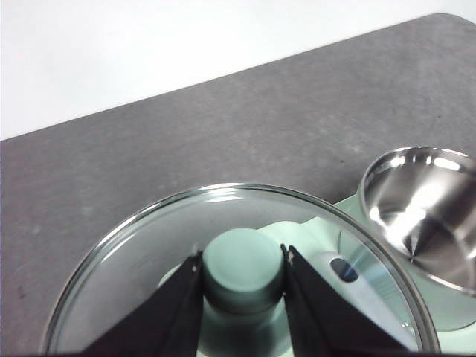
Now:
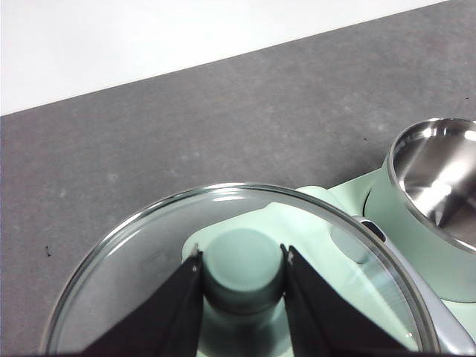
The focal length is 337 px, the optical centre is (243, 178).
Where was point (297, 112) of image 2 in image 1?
[274, 136]
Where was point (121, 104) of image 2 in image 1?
[96, 133]
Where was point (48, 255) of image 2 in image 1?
[21, 296]
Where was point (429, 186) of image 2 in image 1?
[403, 211]
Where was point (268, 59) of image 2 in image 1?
[245, 81]
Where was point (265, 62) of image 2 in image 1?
[241, 85]
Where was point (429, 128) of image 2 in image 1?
[397, 157]
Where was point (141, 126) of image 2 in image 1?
[117, 156]
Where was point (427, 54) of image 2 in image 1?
[399, 73]
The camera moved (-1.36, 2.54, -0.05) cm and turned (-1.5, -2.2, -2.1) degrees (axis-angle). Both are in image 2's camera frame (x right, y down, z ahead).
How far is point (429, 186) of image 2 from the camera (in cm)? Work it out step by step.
Same point in image 1: (403, 211)
Lens distortion: small
Without the rotation = (403, 211) rotated by (1.5, 2.2, 2.1) degrees = (418, 209)
Disparity in y = 209 - 186 = 23 px
Pixels from centre = 209 - 178 = 31 px
Depth = (focal length * move down - pixels from centre * move ahead) / disparity = (337 * 2.54 - 31 * (-0.05)) / 23 = (855.98 - (-1.55)) / 23 = 857.53 / 23 = 37.3 cm
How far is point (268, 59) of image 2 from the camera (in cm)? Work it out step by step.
Same point in image 1: (245, 81)
Lens distortion: small
Without the rotation = (245, 81) rotated by (1.5, 2.2, 2.1) degrees = (262, 72)
Disparity in y = 72 - 59 = 13 px
Pixels from centre = 72 - 178 = -106 px
Depth = (focal length * move down - pixels from centre * move ahead) / disparity = (337 * 2.54 - (-106) * (-0.05)) / 13 = (855.98 - 5.3) / 13 = 850.68 / 13 = 65.4 cm
